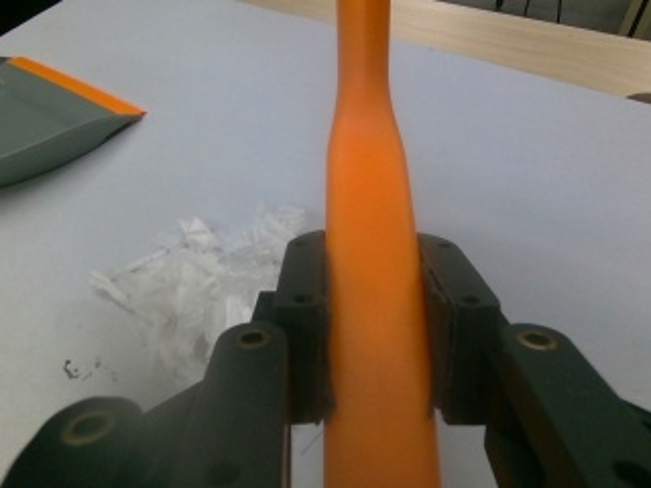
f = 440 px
Between the spot at pixel (60, 41) and the spot at pixel (434, 375), the lens is nearest to the spot at pixel (434, 375).
In this image, the depth of the spot at pixel (180, 214) is roughly 26.0 cm.
Taking depth into account, the spot at pixel (60, 41) and the spot at pixel (536, 314) are 46.0 cm apart.
In this image, the depth of the spot at pixel (529, 147) is roughly 25.3 cm.
Comparing the spot at pixel (627, 110) with the spot at pixel (536, 314), the nearer to the camera is the spot at pixel (536, 314).
The distance from the camera to the spot at pixel (62, 299) comes out to 23.5 cm.
Measured point to point, the spot at pixel (434, 375) and the spot at pixel (62, 299) are 22.1 cm apart.
